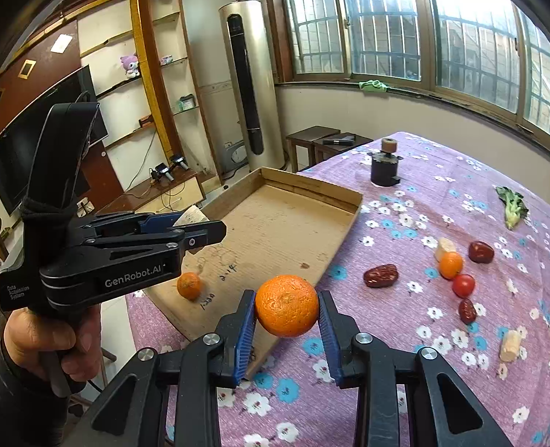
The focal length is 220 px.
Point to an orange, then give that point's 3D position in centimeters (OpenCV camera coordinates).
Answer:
[287,304], at (0.6, 3.9, 10.2)

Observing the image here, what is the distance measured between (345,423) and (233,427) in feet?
0.336

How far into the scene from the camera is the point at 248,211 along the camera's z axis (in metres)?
0.381

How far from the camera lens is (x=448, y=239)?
272mm

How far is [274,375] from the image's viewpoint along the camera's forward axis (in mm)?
183

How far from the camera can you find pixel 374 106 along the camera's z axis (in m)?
1.267

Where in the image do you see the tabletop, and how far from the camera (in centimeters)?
(422, 406), 4.1 centimeters

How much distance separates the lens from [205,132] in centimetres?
184.5

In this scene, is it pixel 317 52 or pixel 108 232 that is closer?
pixel 108 232

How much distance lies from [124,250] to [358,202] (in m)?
0.321

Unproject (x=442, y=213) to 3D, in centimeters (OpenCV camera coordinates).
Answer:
(30.2, -2.3, 32.2)

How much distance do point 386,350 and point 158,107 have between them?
6.762ft

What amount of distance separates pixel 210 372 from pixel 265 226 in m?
0.287

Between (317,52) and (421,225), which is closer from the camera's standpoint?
(421,225)

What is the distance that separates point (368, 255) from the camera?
0.936ft

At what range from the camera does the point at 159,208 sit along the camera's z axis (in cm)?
159.1

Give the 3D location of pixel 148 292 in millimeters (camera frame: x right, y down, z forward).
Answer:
(-160, 83, 238)

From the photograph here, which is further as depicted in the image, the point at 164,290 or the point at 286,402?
the point at 164,290

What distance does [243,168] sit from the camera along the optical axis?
2410mm
